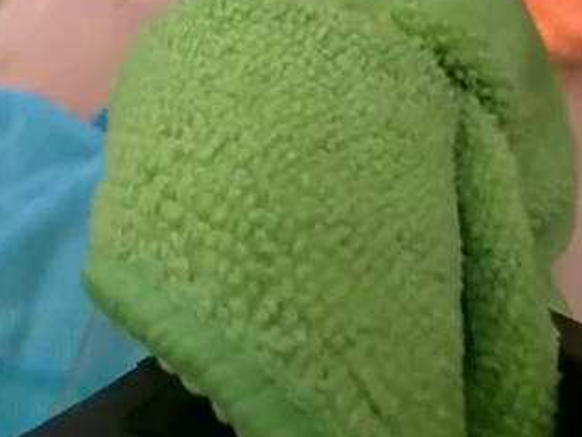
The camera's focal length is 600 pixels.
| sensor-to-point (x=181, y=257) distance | 0.07 m |
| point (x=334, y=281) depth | 0.07 m |
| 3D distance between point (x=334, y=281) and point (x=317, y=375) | 0.01 m |
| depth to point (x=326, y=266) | 0.07 m |
